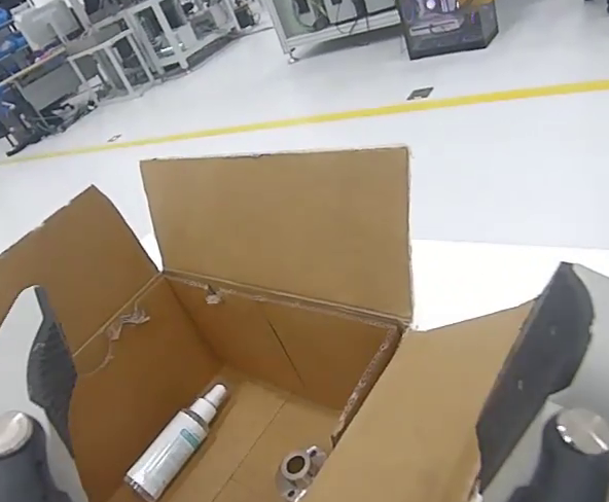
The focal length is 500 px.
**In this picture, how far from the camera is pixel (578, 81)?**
Roughly 84.3in

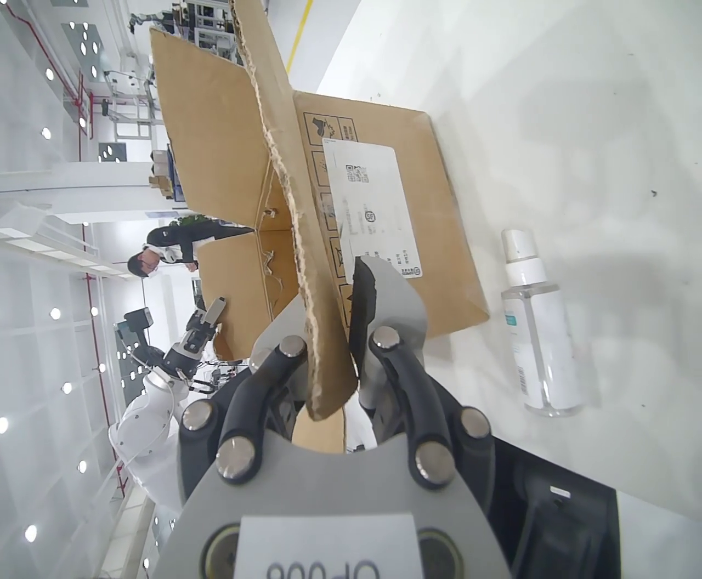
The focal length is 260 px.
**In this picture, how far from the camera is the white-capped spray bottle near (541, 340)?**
Roughly 7.1in

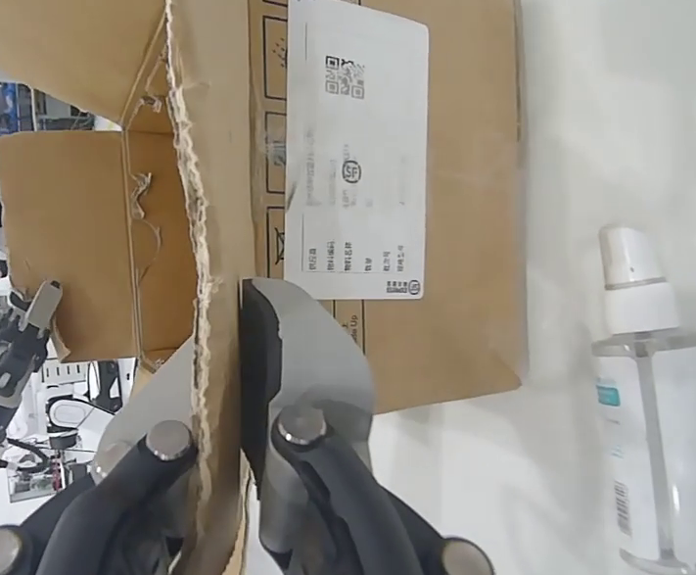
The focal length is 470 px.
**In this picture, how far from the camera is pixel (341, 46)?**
Roughly 8.2in

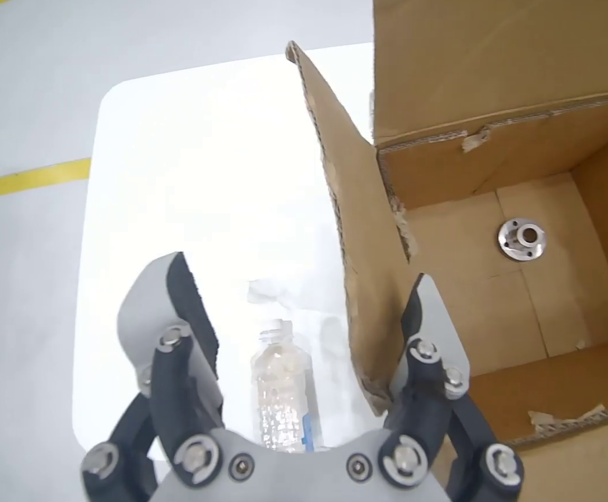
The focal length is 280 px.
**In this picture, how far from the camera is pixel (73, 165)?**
Roughly 46.4in

